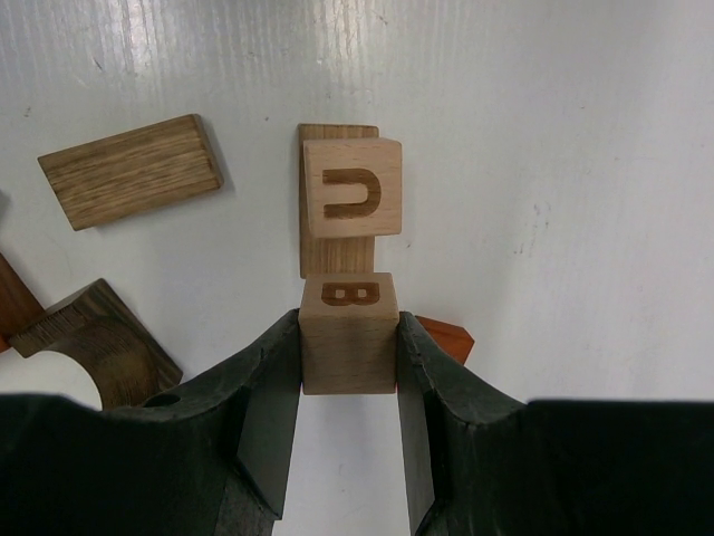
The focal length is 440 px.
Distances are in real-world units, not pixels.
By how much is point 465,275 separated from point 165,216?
0.465ft

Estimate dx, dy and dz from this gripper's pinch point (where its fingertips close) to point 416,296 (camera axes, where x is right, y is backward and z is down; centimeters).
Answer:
(3.0, -7.0, -0.3)

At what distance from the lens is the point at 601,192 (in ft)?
0.710

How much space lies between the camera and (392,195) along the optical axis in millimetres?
139

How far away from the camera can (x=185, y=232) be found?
19.1 cm

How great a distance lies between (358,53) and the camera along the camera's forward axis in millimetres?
178

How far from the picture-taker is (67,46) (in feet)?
0.531

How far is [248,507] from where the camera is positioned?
0.082m

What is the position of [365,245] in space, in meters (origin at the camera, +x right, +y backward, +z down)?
(0.000, -0.175, -0.008)

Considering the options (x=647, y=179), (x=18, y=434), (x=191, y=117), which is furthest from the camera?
(x=647, y=179)

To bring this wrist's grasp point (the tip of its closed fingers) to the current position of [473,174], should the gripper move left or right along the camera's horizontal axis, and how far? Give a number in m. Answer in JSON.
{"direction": "right", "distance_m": 0.055}

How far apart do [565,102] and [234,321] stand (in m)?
0.183

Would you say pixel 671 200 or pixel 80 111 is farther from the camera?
pixel 671 200

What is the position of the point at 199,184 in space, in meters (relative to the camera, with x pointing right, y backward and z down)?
(-0.066, -0.172, -0.032)

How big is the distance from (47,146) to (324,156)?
0.121m

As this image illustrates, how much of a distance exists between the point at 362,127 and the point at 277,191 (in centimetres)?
4.6

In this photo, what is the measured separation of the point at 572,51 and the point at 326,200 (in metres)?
0.139

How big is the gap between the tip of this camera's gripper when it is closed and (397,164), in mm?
54

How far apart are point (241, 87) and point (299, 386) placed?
0.393 ft

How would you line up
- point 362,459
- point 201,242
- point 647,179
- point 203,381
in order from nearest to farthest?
point 203,381
point 201,242
point 647,179
point 362,459

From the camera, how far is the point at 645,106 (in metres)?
0.205

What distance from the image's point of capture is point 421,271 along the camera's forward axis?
215 millimetres

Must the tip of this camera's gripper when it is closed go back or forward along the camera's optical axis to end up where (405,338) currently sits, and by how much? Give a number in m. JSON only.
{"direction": "back", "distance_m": 0.034}

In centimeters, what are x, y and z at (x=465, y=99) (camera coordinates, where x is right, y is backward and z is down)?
(4.4, -19.1, -7.2)

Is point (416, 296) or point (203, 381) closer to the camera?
point (203, 381)

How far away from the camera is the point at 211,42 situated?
0.169 meters
